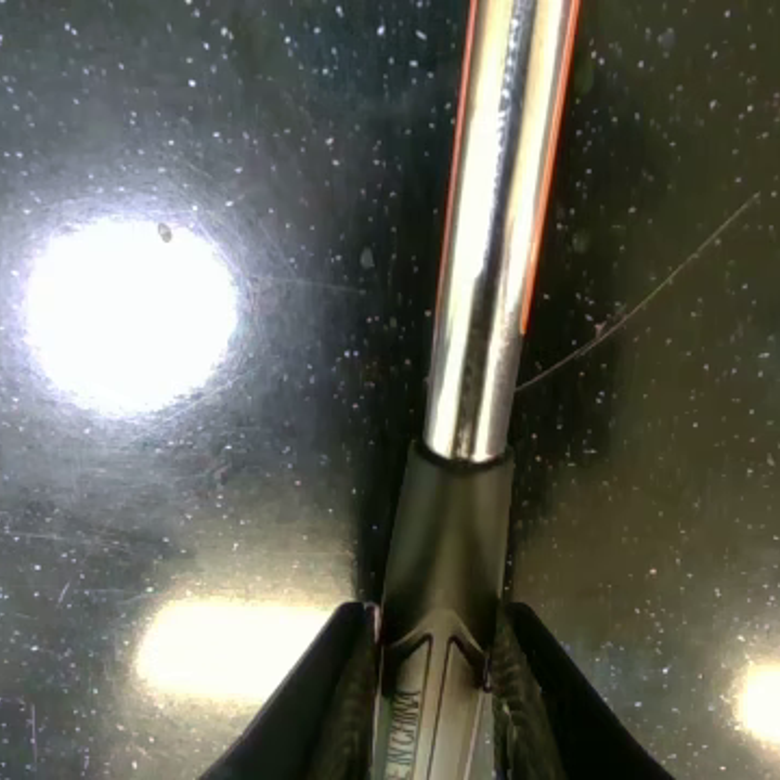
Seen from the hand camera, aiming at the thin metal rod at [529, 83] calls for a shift up.
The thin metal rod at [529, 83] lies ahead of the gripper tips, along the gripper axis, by 0.5 cm.
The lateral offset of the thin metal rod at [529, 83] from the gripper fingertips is 1.0 cm right.
